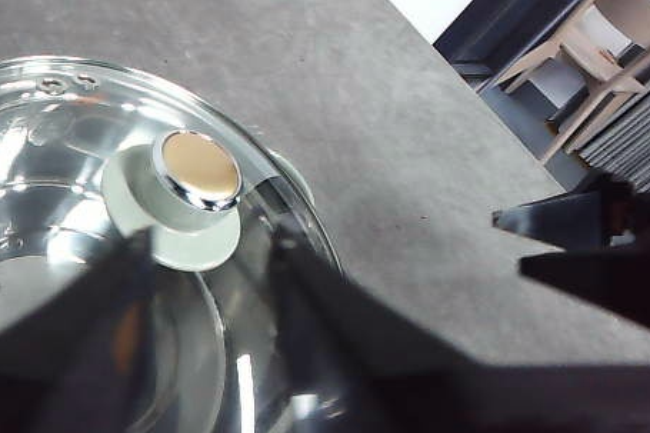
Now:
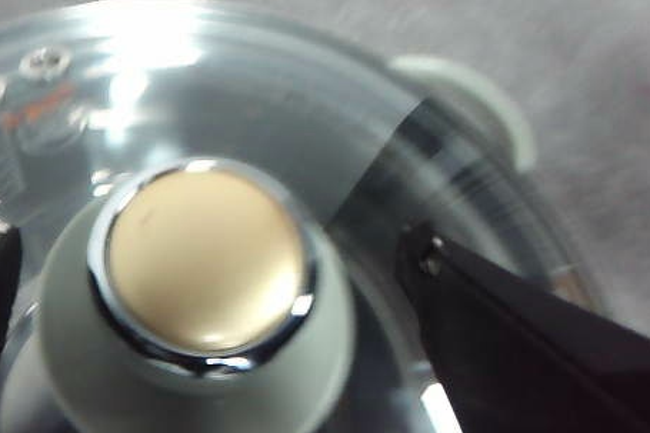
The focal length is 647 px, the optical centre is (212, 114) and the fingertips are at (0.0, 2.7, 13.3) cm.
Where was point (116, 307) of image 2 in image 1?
[167, 172]
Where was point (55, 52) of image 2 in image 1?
[91, 76]
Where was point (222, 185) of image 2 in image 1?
[209, 145]
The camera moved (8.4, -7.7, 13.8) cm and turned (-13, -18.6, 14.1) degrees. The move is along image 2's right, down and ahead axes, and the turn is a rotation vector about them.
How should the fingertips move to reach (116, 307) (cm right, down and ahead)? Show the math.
Match in image 1: (167, 172)
Lens distortion: small
With the camera's turn undone = (167, 172) rotated by (13, 18.6, -14.1) degrees = (377, 7)
Parallax in y = 7 - 307 = -300 px
Pixels from centre = 7 - 114 = -107 px
Depth = (focal length * move down - pixels from centre * move ahead) / parallax = (647 * (-7.7) - (-107) * 13.8) / (-300) = (-4981.9 - (-1476.6)) / (-300) = -3505.3 / (-300) = 11.7 cm
Right of the camera = (x - centre x) * depth / focal length = (116 - 212) * 11.7 / 647 = -1.7 cm
Down from the camera = (y - centre y) * depth / focal length = (307 - 114) * 11.7 / 647 = 3.5 cm
From the fingertips = (right, down, depth) - fingertips = (-1.7, 3.5, 11.7) - (0.0, 2.7, 13.3) = (-1.7, 0.8, -1.6) cm
Is that point where the fingertips would close? yes
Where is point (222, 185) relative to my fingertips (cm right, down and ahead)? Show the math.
Match in image 1: (209, 145)
Lens distortion: small
With the camera's turn undone = (209, 145) rotated by (13, 18.6, -14.1) degrees = (416, -33)
Parallax in y = -33 - 185 = -218 px
Pixels from centre = -33 - 114 = -147 px
Depth = (focal length * move down - pixels from centre * move ahead) / parallax = (647 * (-7.7) - (-147) * 13.8) / (-218) = (-4981.9 - (-2028.6)) / (-218) = -2953.3 / (-218) = 13.5 cm
Right of the camera = (x - centre x) * depth / focal length = (222 - 212) * 13.5 / 647 = 0.2 cm
Down from the camera = (y - centre y) * depth / focal length = (185 - 114) * 13.5 / 647 = 1.5 cm
From the fingertips = (right, down, depth) - fingertips = (0.2, 1.5, 13.5) - (0.0, 2.7, 13.3) = (0.2, -1.2, 0.2) cm
Is that point where the fingertips would close? maybe
